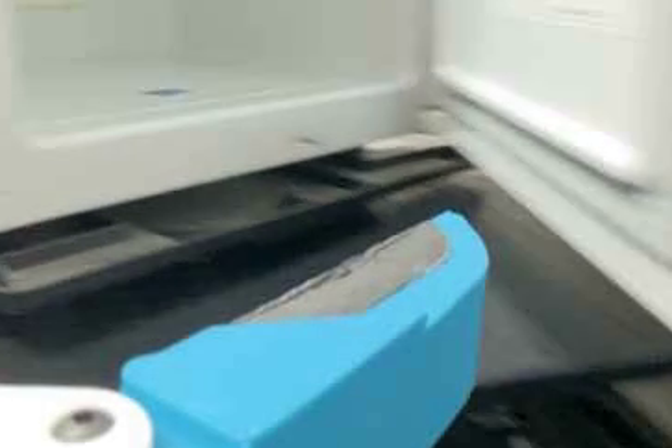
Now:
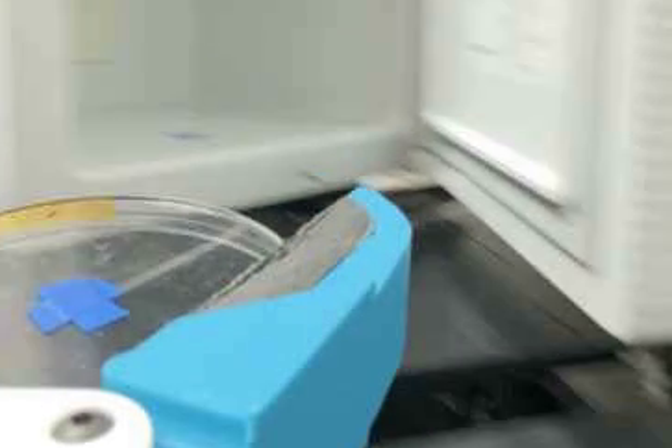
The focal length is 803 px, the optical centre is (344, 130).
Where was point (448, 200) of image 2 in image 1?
[468, 168]
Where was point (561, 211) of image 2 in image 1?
[634, 194]
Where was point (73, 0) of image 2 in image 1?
out of view
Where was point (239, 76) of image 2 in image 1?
[224, 26]
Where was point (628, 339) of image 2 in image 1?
out of view
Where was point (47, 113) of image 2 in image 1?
out of view
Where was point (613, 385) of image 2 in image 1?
out of view
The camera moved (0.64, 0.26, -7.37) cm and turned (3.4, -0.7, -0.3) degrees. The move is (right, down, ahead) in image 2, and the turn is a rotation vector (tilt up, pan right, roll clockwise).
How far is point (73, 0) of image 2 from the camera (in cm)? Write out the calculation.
Same point in image 1: out of view, so can't triangulate
Depth ≈ 68.8 cm
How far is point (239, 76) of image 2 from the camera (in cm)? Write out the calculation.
Same point in image 1: (224, 26)
Lens distortion: small
Corrected for the turn = (224, 26) rotated by (-3.4, 0.7, 0.3) degrees = (235, 74)
Disparity in x = 235 - 239 = -4 px, too small to triangulate
Depth ≈ 71.8 cm
